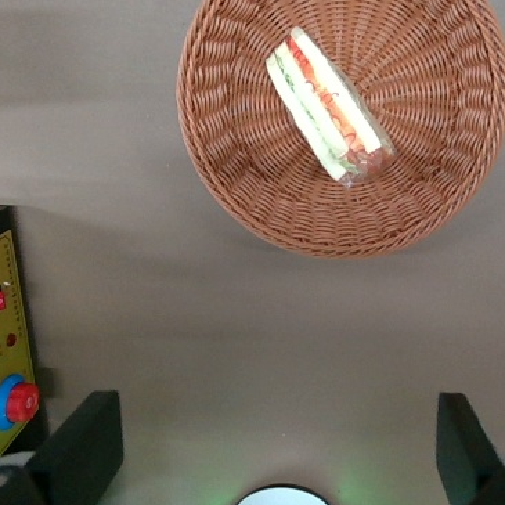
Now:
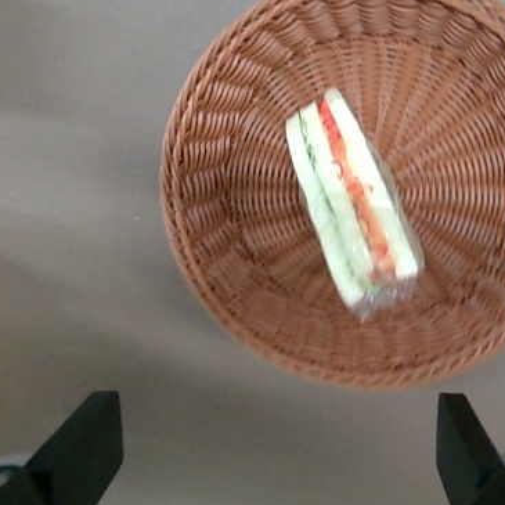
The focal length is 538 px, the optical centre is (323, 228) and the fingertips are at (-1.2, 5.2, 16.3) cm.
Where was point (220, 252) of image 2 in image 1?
[238, 175]
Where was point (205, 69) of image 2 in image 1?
[196, 33]
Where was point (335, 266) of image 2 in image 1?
[321, 155]
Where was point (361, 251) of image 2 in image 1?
[338, 141]
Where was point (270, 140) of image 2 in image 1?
[257, 79]
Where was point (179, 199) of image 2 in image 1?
[198, 139]
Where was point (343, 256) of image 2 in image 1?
[326, 147]
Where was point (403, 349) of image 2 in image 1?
[394, 221]
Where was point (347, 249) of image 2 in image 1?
[328, 142]
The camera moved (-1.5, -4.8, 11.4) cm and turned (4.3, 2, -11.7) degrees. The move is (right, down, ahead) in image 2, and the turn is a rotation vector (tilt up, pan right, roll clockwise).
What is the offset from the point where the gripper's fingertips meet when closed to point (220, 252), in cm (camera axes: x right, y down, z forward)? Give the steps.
Same point in image 1: (238, 175)
Lens distortion: small
With the camera's turn undone = (238, 175) rotated by (-4.3, -2, 11.7) degrees = (228, 197)
Parallax in y = 197 - 252 = -55 px
Pixels from centre = 197 - 228 = -31 px
Depth = (focal length * move down - pixels from centre * move ahead) / parallax = (538 * (-4.8) - (-31) * 11.4) / (-55) = (-2582.4 - (-353.4)) / (-55) = -2229 / (-55) = 40.5 cm
Right of the camera = (x - centre x) * depth / focal length = (220 - 323) * 40.5 / 538 = -7.8 cm
Down from the camera = (y - centre y) * depth / focal length = (252 - 228) * 40.5 / 538 = 1.8 cm
Offset = (right, down, depth) - fingertips = (-7.8, 1.8, 40.5) - (-1.2, 5.2, 16.3) = (-6.6, -3.4, 24.2) cm
Would the fingertips close on that exact spot? no
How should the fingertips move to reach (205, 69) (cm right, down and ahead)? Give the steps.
Same point in image 1: (196, 33)
Lens distortion: small
With the camera's turn undone = (196, 33) rotated by (-4.3, -2, 11.7) degrees = (217, 53)
Parallax in y = 53 - 69 = -16 px
Pixels from centre = 53 - 228 = -175 px
Depth = (focal length * move down - pixels from centre * move ahead) / parallax = (538 * (-4.8) - (-175) * 11.4) / (-16) = (-2582.4 - (-1995)) / (-16) = -587.4 / (-16) = 36.7 cm
Right of the camera = (x - centre x) * depth / focal length = (205 - 323) * 36.7 / 538 = -8.0 cm
Down from the camera = (y - centre y) * depth / focal length = (69 - 228) * 36.7 / 538 = -10.8 cm
Offset = (right, down, depth) - fingertips = (-8.0, -10.8, 36.7) - (-1.2, 5.2, 16.3) = (-6.8, -16.0, 20.4) cm
Would the fingertips close on that exact spot? no
